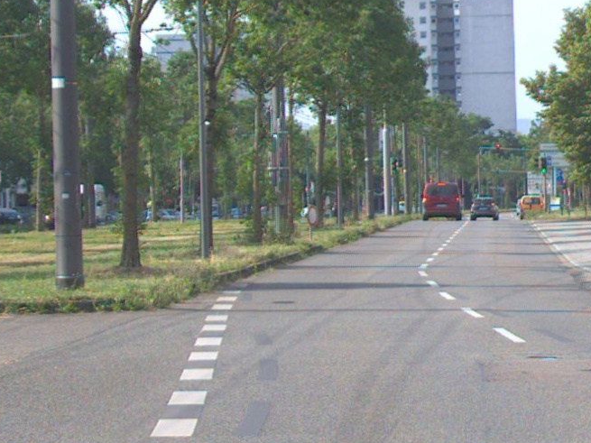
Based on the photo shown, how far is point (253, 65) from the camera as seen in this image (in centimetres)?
6237

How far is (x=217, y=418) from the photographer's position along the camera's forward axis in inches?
817

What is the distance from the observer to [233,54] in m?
62.0

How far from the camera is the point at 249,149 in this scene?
62325mm

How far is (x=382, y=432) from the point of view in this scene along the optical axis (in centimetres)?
1968

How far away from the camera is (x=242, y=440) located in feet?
62.7

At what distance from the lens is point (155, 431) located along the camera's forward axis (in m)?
20.0
